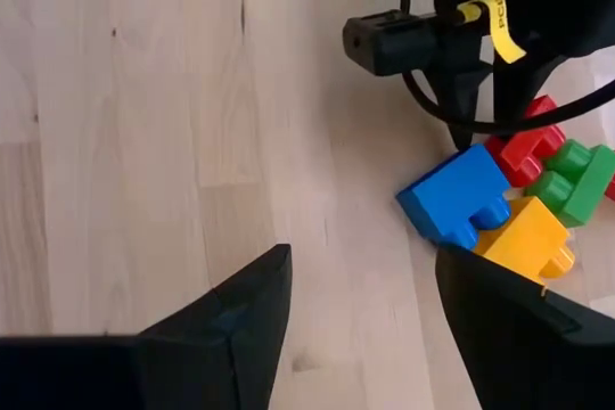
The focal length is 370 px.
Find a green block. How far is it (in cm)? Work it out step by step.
Pixel: (571, 187)
Opposite edges: (552, 211), (598, 146)
Span in pixels = √((598 - 552)² + (211 - 146)²) = 80 px
True span ≈ 6.0 cm
Distance from the camera = focal length × true span / span in pixels = 370 × 6.0 / 80 = 27.8 cm
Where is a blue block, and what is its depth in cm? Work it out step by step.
Pixel: (454, 204)
Opposite edges: (419, 231), (503, 174)
Span in pixels = √((503 - 419)² + (231 - 174)²) = 102 px
True span ≈ 6.9 cm
Distance from the camera = focal length × true span / span in pixels = 370 × 6.9 / 102 = 25.0 cm
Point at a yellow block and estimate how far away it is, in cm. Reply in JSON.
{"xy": [525, 246], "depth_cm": 25.0}
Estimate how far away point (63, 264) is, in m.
0.228
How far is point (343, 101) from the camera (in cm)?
27.3
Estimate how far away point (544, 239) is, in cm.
25.3
